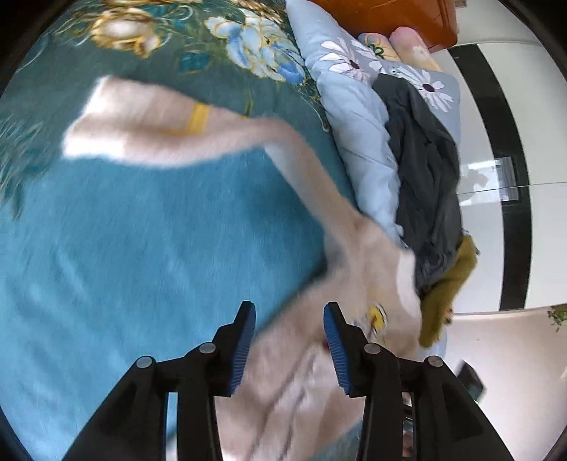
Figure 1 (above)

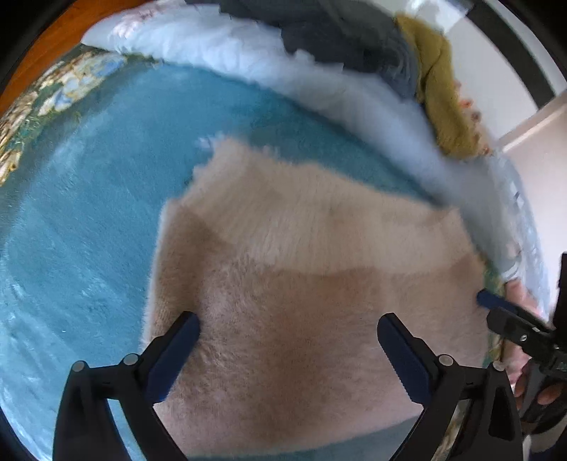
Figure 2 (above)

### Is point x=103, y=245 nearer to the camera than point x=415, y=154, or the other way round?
Point x=103, y=245 is closest.

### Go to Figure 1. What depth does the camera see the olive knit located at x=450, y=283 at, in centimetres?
43 cm, roughly.

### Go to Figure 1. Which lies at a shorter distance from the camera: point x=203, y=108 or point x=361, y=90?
Point x=203, y=108 sits closer.

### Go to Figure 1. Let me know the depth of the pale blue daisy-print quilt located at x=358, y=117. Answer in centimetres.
Its depth is about 29 cm.

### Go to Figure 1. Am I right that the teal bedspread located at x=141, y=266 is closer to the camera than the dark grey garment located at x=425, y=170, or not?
Yes

